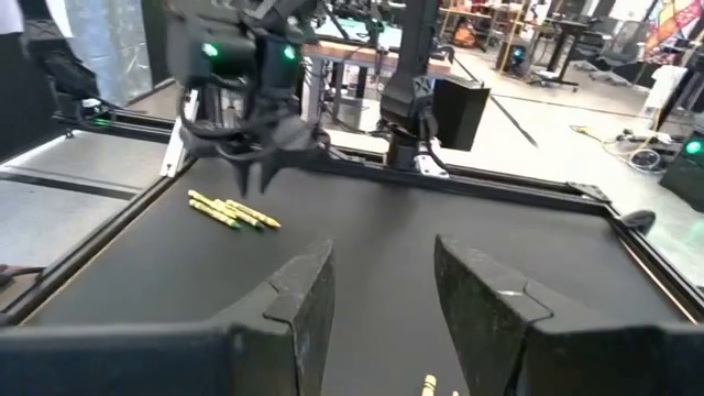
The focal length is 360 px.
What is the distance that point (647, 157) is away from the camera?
313.8 cm

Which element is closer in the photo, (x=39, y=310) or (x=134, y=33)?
(x=39, y=310)

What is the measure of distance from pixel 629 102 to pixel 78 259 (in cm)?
627.1

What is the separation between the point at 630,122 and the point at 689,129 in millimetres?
1027

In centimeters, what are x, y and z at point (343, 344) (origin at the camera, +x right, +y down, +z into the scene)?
(-0.6, 14.4, 34.2)

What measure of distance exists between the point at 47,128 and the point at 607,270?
2.784 meters

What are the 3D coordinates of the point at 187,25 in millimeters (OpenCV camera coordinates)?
(-143, -148, 310)

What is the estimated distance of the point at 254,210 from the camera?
51.2cm

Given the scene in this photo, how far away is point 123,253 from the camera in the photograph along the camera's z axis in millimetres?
409

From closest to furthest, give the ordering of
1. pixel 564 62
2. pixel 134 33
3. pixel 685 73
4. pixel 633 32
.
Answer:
pixel 134 33 → pixel 685 73 → pixel 633 32 → pixel 564 62

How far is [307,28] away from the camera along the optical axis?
380mm

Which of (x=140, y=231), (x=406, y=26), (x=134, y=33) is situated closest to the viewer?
(x=140, y=231)

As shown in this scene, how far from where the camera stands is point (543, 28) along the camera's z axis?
15.416ft

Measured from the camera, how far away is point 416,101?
0.542m

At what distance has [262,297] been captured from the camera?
7.0 cm

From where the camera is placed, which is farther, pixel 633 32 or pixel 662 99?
pixel 633 32

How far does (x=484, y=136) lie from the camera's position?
3.367 meters

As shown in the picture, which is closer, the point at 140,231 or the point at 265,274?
the point at 265,274

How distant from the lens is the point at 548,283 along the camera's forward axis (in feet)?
1.487

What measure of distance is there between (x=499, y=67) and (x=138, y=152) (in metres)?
4.608

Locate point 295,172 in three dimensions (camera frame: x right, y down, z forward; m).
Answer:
(-0.096, -0.040, 0.622)

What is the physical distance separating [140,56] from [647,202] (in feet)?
13.365

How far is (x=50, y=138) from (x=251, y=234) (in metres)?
2.440
